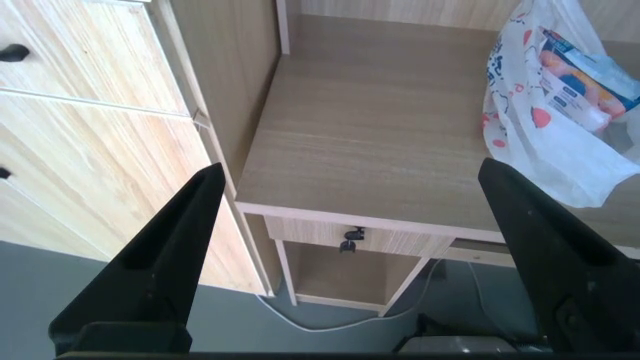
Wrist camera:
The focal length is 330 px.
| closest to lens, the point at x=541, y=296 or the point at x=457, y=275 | the point at x=541, y=296 |
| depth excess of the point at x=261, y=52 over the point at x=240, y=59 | 76 millimetres |
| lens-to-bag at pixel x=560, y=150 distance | 411 millimetres |
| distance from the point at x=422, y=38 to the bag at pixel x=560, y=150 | 365 millimetres |
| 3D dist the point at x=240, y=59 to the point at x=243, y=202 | 195 millimetres |
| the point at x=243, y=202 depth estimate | 435 millimetres |
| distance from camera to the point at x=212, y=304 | 1053 millimetres |
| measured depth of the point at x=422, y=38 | 659 millimetres |
